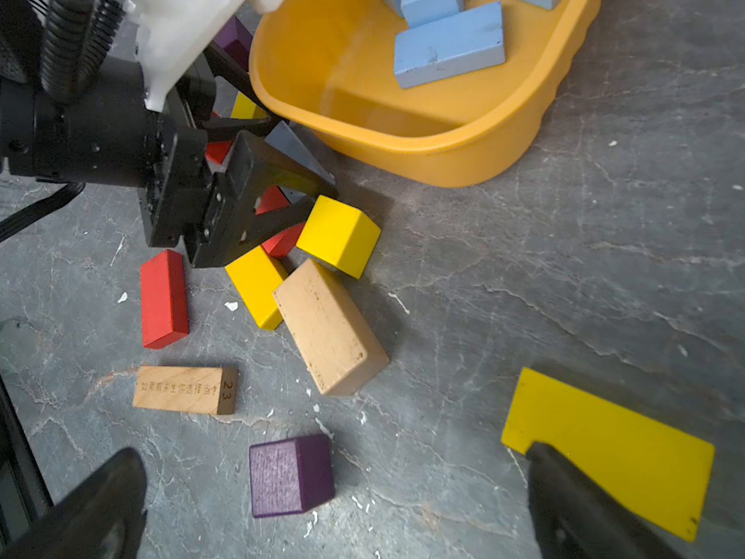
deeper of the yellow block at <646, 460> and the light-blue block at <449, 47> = The light-blue block.
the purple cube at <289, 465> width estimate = 3.9 cm.
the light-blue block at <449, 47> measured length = 6.0 cm.
